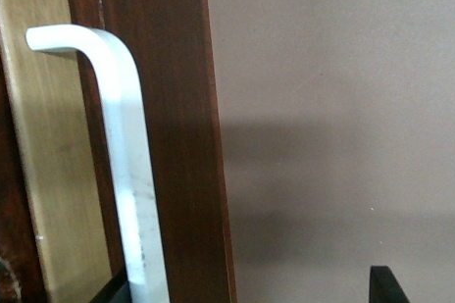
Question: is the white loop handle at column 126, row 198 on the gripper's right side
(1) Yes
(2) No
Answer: (2)

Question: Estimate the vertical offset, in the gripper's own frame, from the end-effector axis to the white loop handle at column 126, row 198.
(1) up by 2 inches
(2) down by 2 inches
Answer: (1)

